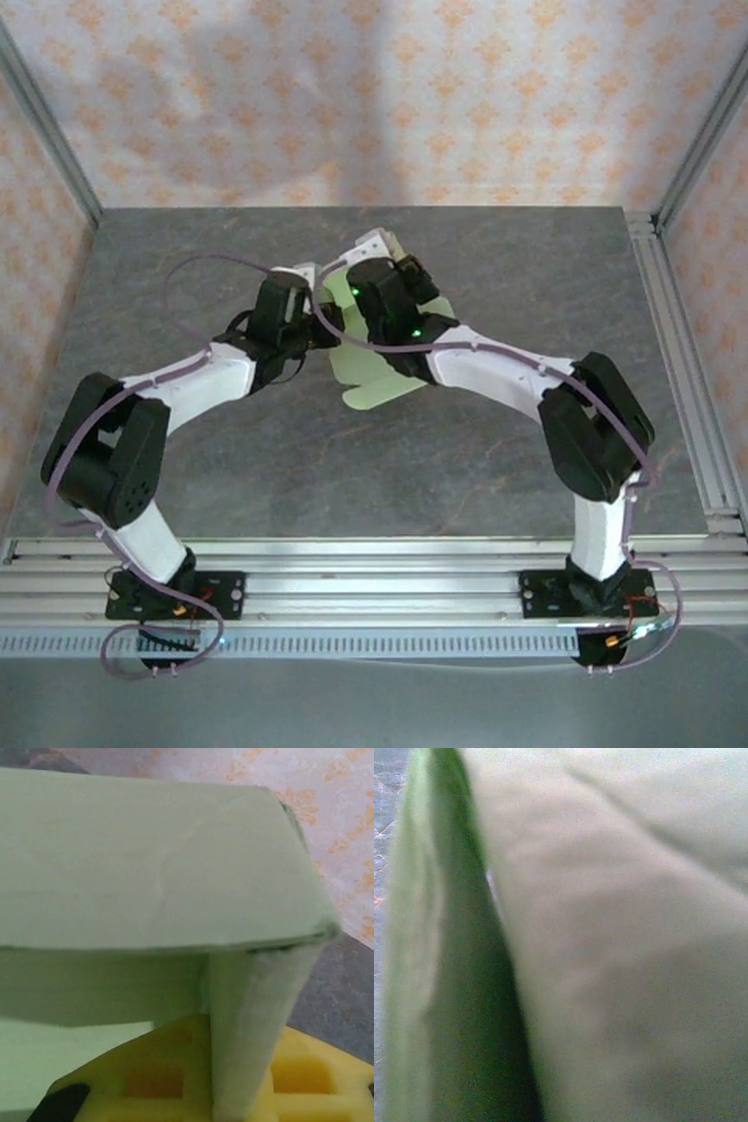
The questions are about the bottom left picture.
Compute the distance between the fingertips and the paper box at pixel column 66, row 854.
5.9 centimeters
